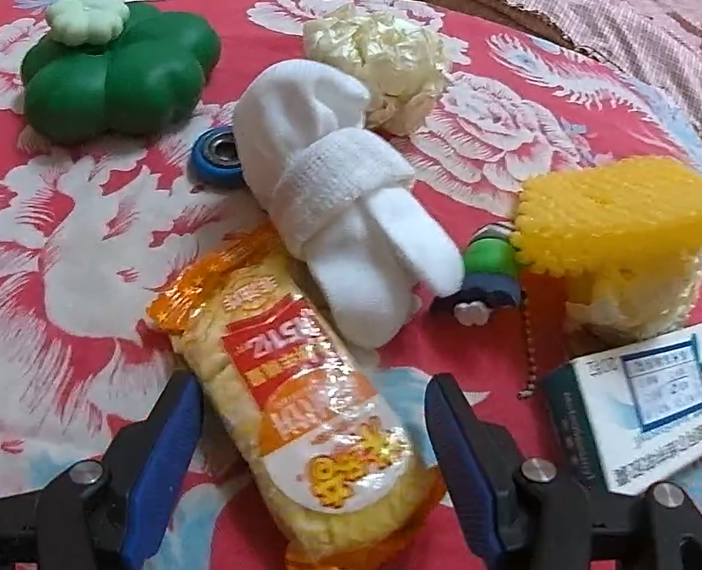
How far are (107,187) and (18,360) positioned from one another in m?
0.073

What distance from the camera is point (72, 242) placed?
0.140 metres

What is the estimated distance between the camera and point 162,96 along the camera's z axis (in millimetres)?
158

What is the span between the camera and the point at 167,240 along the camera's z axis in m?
0.148

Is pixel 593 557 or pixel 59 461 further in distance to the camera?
pixel 59 461

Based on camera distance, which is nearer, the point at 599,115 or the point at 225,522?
the point at 225,522

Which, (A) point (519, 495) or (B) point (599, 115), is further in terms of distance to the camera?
(B) point (599, 115)

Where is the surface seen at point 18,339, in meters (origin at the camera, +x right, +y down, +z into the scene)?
(-0.104, 0.019, 0.119)

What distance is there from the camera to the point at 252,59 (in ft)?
0.691

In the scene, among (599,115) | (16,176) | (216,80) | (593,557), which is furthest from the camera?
(599,115)

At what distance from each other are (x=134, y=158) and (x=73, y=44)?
0.060 m

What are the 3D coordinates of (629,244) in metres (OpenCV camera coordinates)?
(0.085, -0.011, 0.122)

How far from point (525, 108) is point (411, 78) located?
11.1cm

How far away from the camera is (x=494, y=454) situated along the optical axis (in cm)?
8.5

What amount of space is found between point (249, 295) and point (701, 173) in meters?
0.330

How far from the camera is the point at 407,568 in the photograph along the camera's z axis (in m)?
0.111

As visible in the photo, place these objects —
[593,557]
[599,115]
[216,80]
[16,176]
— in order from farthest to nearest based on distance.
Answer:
1. [599,115]
2. [216,80]
3. [16,176]
4. [593,557]

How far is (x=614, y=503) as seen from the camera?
72 millimetres

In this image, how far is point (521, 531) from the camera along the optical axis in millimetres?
68

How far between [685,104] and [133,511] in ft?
2.440

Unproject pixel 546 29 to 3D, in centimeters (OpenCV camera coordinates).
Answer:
(29.5, -36.9, 56.5)

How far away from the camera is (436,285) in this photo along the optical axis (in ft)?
0.411

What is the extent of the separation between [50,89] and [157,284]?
0.096m
